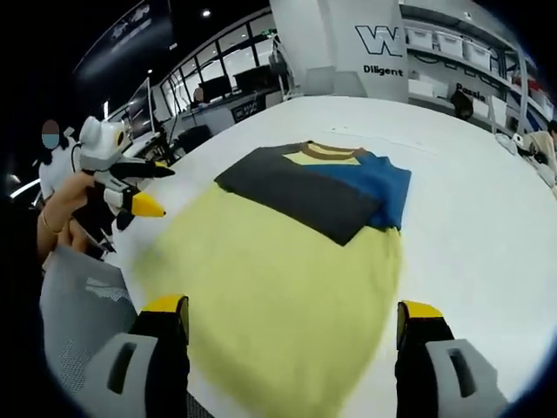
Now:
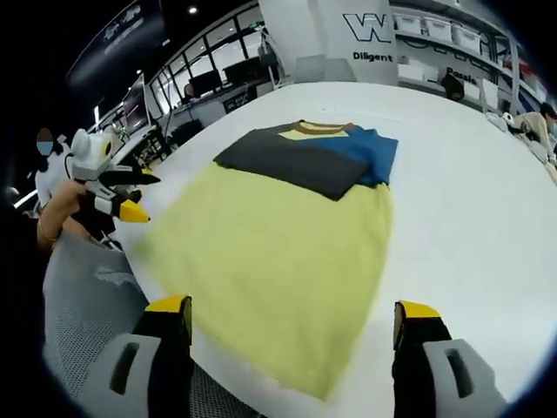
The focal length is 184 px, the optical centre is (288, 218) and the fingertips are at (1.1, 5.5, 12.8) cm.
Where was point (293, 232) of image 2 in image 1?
[294, 280]
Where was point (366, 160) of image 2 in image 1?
[378, 196]
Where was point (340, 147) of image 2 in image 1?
[351, 178]
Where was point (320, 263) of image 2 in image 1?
[320, 317]
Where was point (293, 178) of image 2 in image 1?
[298, 214]
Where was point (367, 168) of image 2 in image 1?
[378, 206]
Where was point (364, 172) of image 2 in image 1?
[374, 211]
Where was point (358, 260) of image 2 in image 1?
[360, 317]
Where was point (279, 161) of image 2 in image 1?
[284, 190]
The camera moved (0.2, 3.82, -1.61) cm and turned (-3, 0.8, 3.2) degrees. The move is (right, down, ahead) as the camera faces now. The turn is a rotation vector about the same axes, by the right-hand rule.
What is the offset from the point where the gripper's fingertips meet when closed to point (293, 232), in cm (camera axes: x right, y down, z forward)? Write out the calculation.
Same point in image 1: (294, 280)
Lens distortion: small
With the camera's turn undone = (294, 280) rotated by (3, -0.8, -3.2) degrees = (294, 269)
Disparity in y = 269 − 232 = 37 px
Pixels from centre = 269 − 218 = 51 px
Depth = (focal length × move down − pixels from centre × move ahead) / disparity = (184 × 3.82 − 51 × (-1.61)) / 37 = (702.88 − (-82.11)) / 37 = 784.99 / 37 = 21.2 cm
Right of the camera = (x − centre x) × depth / focal length = (293 − 288) × 21.2 / 184 = 0.6 cm
Down from the camera = (y − centre y) × depth / focal length = (232 − 218) × 21.2 / 184 = 1.6 cm
Offset = (right, down, depth) − fingertips = (0.6, 1.6, 21.2) − (1.1, 5.5, 12.8) = (-0.5, -3.9, 8.4) cm
Would the fingertips close on that exact spot? no
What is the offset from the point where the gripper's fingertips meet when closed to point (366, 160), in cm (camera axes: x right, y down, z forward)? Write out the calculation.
Same point in image 1: (378, 196)
Lens distortion: too large to triangulate
Estimated depth ≈ 25.1 cm
Right of the camera ≈ 11.8 cm
Down from the camera ≈ -8.7 cm
Offset = (right, down, depth) − fingertips = (11.8, -8.7, 25.1) − (1.1, 5.5, 12.8) = (10.7, -14.2, 12.3) cm
Would the fingertips close on that exact spot? no
